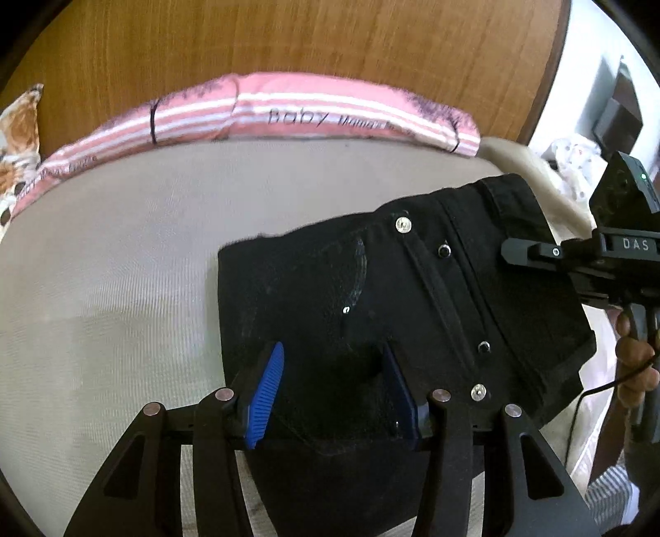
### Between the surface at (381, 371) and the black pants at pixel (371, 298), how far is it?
roughly 3.9cm

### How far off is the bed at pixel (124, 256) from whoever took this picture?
The depth is 18.9cm.

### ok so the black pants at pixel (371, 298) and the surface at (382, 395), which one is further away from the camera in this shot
The black pants at pixel (371, 298) is the farther one.

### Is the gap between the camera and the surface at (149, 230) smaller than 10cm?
no

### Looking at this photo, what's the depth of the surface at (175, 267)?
Estimated at 19.5cm.

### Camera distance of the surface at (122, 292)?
I'd estimate 16.9cm.

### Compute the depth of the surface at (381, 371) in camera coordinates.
Estimated at 11.7cm.

